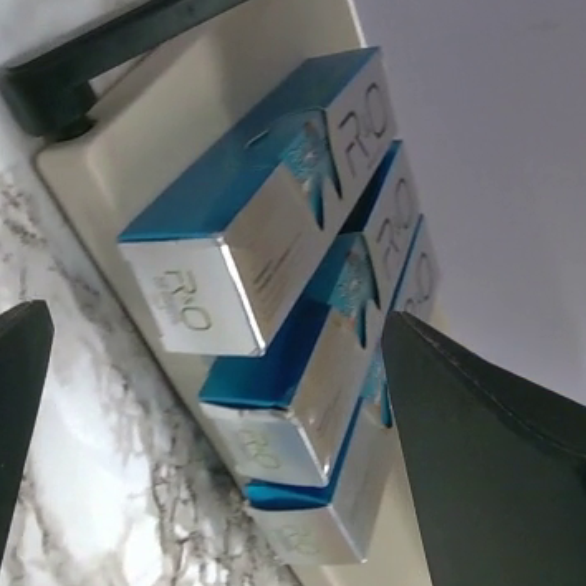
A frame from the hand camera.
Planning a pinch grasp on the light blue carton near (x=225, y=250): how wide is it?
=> 0.062m
